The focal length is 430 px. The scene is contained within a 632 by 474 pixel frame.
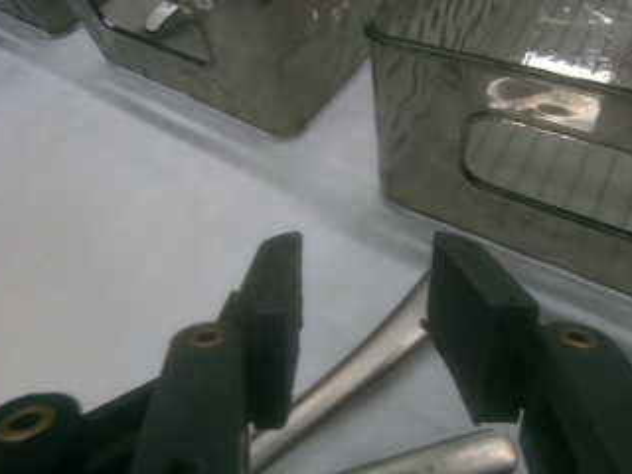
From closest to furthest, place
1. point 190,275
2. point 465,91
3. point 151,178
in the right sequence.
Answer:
point 465,91 < point 190,275 < point 151,178

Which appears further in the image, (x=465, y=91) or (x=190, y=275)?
(x=190, y=275)

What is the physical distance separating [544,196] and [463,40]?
0.282ft

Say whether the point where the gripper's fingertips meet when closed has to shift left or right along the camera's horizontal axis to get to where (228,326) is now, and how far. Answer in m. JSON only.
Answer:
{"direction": "left", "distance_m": 0.027}

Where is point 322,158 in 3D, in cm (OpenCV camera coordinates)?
(0.3, -3.6, 19.7)

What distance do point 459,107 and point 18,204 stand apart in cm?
20.6

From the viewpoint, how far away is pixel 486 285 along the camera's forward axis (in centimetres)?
7.6

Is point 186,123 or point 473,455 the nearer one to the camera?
point 473,455

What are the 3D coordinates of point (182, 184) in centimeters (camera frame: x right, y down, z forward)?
(-6.2, -2.4, 20.1)

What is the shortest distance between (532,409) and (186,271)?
14.0 centimetres

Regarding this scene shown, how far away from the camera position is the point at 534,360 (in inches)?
2.61

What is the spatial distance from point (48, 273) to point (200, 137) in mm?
92

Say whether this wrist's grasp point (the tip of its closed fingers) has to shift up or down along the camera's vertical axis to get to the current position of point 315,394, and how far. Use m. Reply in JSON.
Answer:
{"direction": "down", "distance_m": 0.045}

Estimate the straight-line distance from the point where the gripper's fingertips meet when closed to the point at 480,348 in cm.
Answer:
4.4

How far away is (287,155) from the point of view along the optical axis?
0.20 m

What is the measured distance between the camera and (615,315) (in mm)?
141

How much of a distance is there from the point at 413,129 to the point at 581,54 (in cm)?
13.7

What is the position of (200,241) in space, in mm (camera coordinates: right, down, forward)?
(-49, 2, 183)

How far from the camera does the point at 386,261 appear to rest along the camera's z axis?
16.5 cm

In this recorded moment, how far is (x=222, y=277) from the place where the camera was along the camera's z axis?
0.565 feet

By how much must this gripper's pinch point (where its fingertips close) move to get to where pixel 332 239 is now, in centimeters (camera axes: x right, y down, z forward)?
(-0.5, -0.5, 6.2)

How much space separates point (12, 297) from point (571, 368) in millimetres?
204

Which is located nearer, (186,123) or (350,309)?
(350,309)

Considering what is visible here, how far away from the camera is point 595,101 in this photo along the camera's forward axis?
96 mm

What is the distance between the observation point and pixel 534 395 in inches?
2.61

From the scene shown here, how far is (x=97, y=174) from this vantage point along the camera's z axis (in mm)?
213

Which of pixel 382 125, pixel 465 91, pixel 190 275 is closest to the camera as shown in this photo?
pixel 465 91
